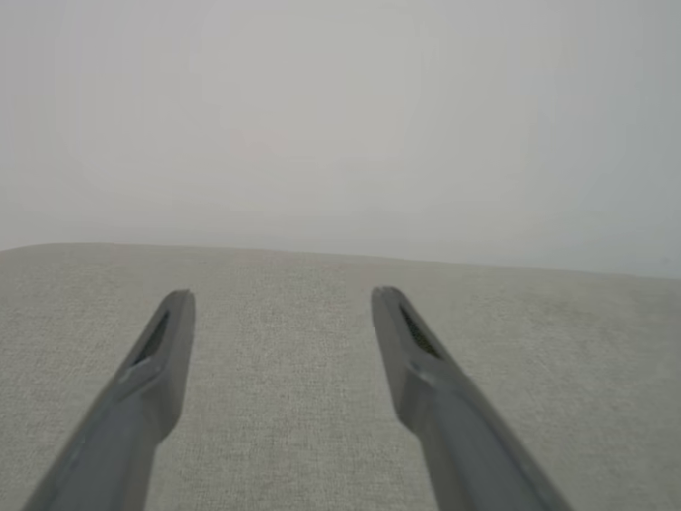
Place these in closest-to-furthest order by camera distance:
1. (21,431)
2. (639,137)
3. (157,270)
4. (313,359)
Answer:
(21,431)
(313,359)
(157,270)
(639,137)

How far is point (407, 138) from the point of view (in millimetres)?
575

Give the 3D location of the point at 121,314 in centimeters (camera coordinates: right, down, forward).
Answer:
(-16.8, 4.6, 32.9)

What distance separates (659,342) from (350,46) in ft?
1.348

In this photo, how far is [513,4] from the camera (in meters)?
0.514

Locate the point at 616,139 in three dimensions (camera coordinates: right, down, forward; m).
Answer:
(0.364, -0.155, 0.621)

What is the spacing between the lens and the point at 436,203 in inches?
24.59

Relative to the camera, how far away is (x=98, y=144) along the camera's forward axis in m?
0.518

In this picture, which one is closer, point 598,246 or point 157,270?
point 157,270

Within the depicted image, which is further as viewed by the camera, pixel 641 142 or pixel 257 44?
pixel 641 142

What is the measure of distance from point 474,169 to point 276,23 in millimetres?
314

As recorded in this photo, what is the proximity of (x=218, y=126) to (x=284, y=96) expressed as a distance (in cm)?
8.9

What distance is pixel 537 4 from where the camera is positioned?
51.7cm

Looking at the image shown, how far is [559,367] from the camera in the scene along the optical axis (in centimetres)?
32.4

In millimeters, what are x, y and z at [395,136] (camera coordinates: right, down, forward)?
(69, -152, 572)

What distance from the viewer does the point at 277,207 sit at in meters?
0.592

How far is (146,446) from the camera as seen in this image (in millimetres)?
73

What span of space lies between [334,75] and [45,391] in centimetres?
43.7

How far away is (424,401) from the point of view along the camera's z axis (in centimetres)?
7.9

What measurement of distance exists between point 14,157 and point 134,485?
23.77 inches

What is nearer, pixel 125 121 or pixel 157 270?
pixel 157 270

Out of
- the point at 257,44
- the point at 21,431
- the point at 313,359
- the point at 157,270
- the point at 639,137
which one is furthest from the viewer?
the point at 639,137

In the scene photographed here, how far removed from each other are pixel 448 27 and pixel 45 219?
0.562 meters
